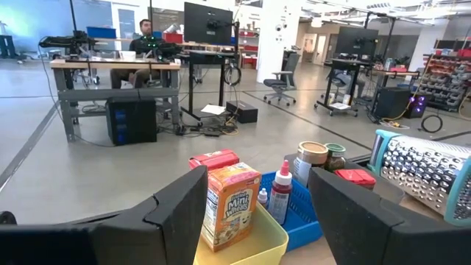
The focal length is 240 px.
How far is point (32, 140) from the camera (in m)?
2.50
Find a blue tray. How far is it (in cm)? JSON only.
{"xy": [302, 231], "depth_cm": 35.0}
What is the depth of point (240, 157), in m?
2.48
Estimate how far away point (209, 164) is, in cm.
35.9
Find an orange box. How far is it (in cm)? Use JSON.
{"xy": [234, 179], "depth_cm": 32.6}
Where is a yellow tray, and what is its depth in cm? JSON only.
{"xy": [257, 246], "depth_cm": 37.3}
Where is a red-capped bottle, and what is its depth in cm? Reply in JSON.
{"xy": [282, 187], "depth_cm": 40.0}
